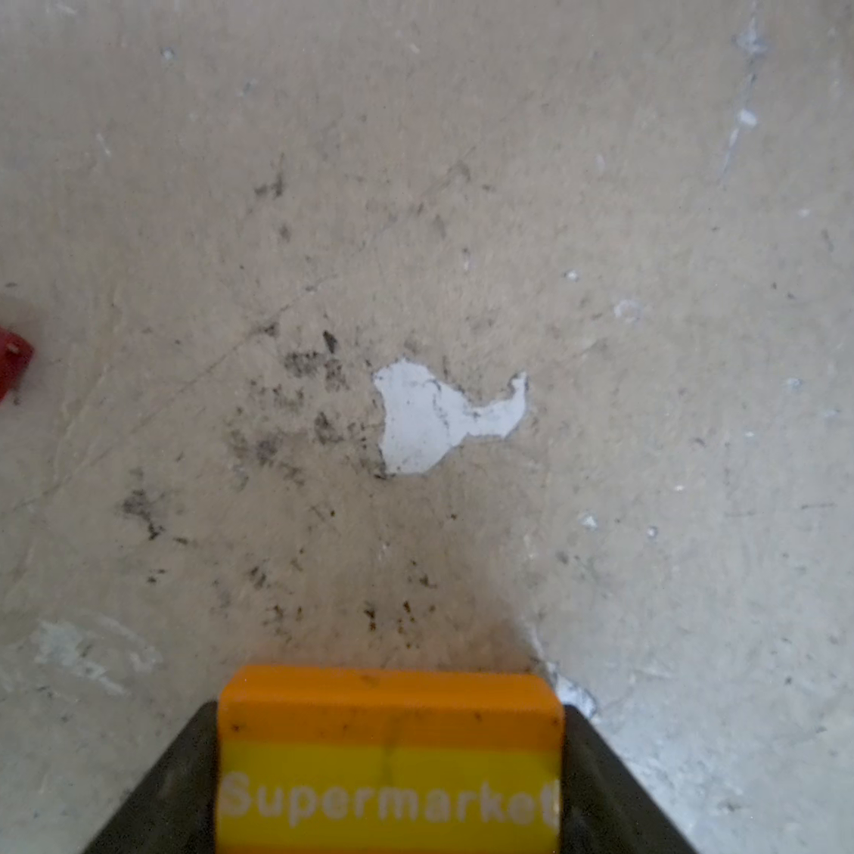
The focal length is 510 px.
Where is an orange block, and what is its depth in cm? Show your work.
Pixel: (389, 777)
Opposite edges: (220, 770), (558, 781)
Size in pixels = √((558 - 220)² + (781 - 770)²) = 338 px
Real size ≈ 5.3 cm
Depth = focal length × real size / size in pixels = 510 × 5.3 / 338 = 8.0 cm
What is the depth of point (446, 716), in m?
0.081
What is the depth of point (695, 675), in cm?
9.9
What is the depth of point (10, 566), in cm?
10.0
